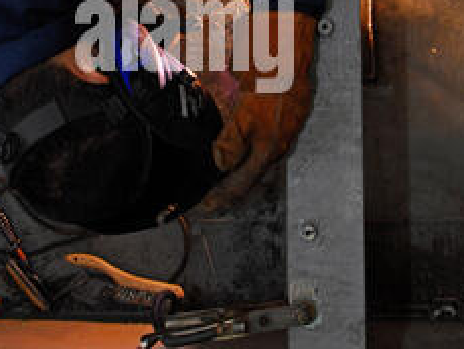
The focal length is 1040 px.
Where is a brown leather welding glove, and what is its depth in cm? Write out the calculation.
Position in the image: (262, 120)
Endpoints: (213, 212), (313, 19)
Size in the image = sqrt((313 - 213)^2 + (212 - 19)^2) = 217 px
True size: about 31.7 cm
Distance = focal length * true size / size in the image = 1040 * 31.7 / 217 = 151.9 cm
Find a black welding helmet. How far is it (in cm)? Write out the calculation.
Position in the image: (118, 149)
Endpoints: (5, 169), (219, 128)
Size in the image = sqrt((219 - 5)^2 + (169 - 128)^2) = 218 px
True size: about 29.3 cm
Distance = focal length * true size / size in the image = 1040 * 29.3 / 218 = 139.8 cm
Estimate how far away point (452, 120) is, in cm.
199.3
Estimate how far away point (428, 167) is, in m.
1.993
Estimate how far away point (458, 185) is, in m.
1.983
